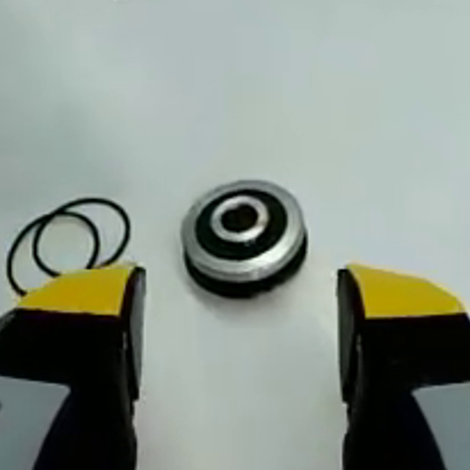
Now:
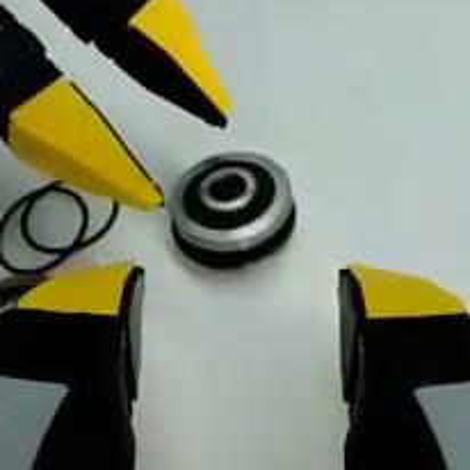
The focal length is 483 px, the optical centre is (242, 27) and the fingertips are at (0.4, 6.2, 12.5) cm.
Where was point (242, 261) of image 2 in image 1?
[254, 291]
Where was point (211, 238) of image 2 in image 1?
[222, 268]
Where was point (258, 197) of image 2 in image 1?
[270, 228]
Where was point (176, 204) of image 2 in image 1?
[188, 233]
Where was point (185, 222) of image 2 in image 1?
[197, 251]
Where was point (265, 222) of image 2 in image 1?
[277, 253]
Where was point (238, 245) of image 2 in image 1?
[250, 275]
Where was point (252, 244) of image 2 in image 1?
[264, 274]
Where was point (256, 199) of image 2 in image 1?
[268, 231]
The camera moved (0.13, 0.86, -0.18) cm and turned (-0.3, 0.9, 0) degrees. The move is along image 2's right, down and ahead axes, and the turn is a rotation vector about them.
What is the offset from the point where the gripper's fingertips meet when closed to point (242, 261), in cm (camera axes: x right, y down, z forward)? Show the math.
Same point in image 1: (254, 291)
Lens distortion: too large to triangulate
Depth ≈ 14.4 cm
Right of the camera ≈ 0.0 cm
Down from the camera ≈ 7.6 cm
From the fingertips = (right, down, depth) - fingertips = (0.0, 7.6, 14.4) - (0.4, 6.2, 12.5) = (-0.4, 1.4, 1.9) cm
Between the fingers? no
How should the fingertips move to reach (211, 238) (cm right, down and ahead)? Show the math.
Same point in image 1: (222, 268)
Lens distortion: too large to triangulate
Depth ≈ 14.1 cm
Right of the camera ≈ -1.0 cm
Down from the camera ≈ 6.6 cm
From the fingertips = (right, down, depth) - fingertips = (-1.0, 6.6, 14.1) - (0.4, 6.2, 12.5) = (-1.4, 0.4, 1.6) cm
Between the fingers? no
